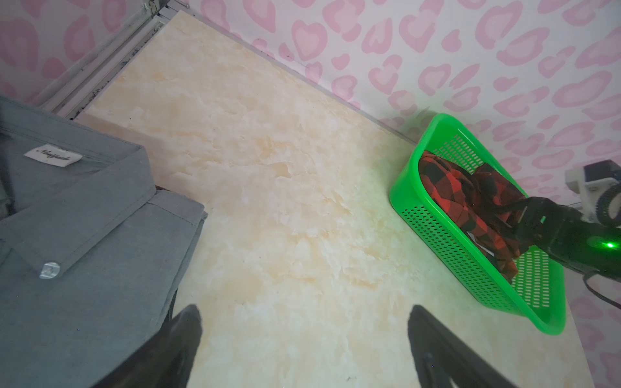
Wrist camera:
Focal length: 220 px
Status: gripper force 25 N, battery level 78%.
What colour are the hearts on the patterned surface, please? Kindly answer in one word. Pink
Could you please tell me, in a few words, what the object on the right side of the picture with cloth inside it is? A plastic basket
If you measured from the camera, would the spot at pixel column 131, row 199 or the spot at pixel column 200, row 107 be closer? The spot at pixel column 131, row 199
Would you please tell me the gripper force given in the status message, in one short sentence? The gripper force is 25 N.
How far from the camera would you say the point seen at column 84, row 269 is? Roughly 18.6 cm
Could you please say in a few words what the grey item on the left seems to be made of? Woven fabric
